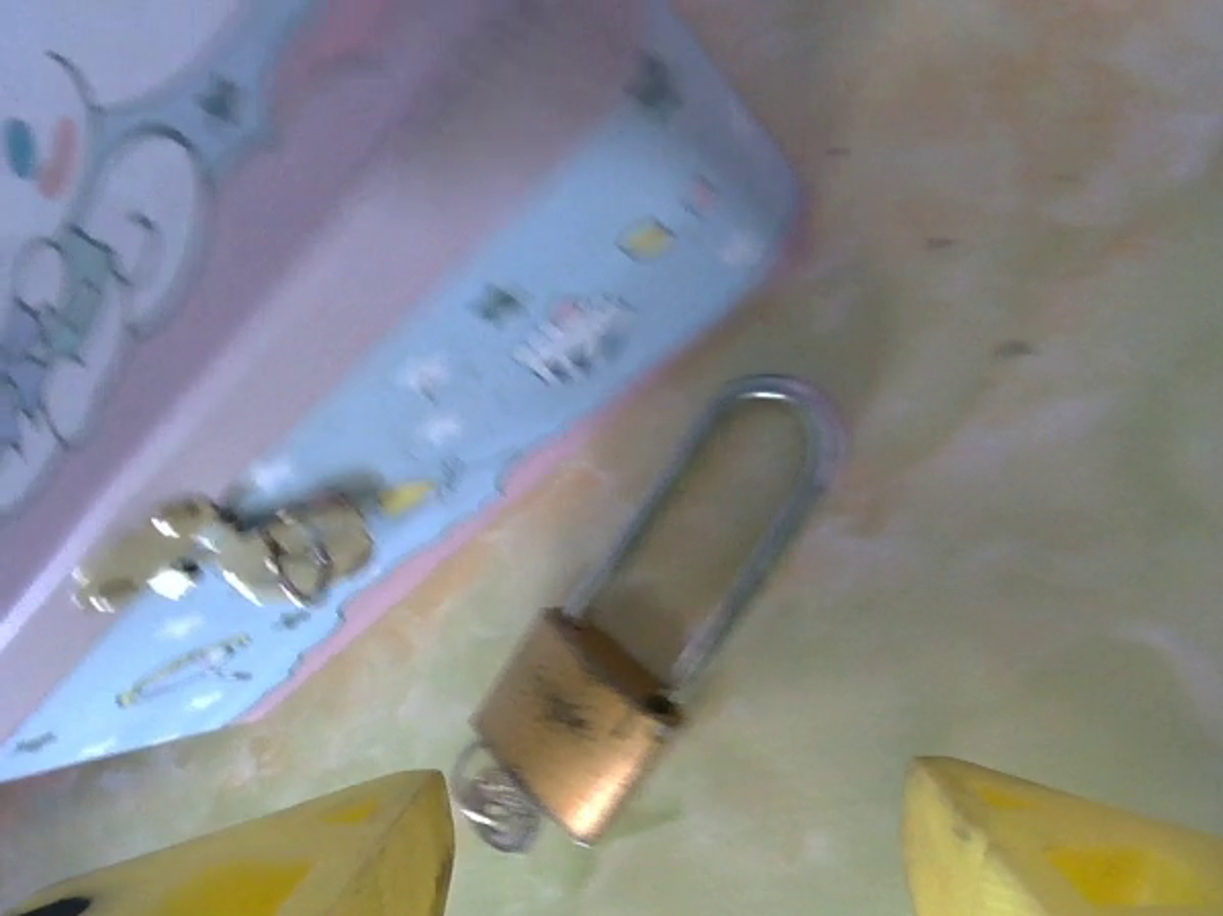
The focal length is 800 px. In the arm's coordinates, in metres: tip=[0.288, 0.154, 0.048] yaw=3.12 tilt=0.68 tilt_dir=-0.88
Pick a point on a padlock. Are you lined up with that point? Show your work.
Padlock: at (583, 726)
Going straight down, the gripper lands at: (785, 733)
Gap right in the picture ≈ -0.029 m
Gap up in the picture ≈ 0.001 m
Picture right, in the arm's axes = (cos(yaw), sin(yaw)) = (cos(3.12), sin(3.12)) = (-1.000, 0.022)
Picture up, in the arm's axes = (-sin(yaw), cos(yaw)) = (-0.022, -1.000)
Move = gap right · picture right + gap up · picture up = -0.029 · (-1.000, 0.022) + 0.001 · (-0.022, -1.000) = (0.029, -0.002) m
New position = tip + move = (0.288, 0.154) + (0.029, -0.002) = (0.317, 0.152) m
Distance to move = √(0.029² + (-0.002)²) = 0.029 m
Lined up (within 0.02 m)? 0.029 ≥ 0.02, so no
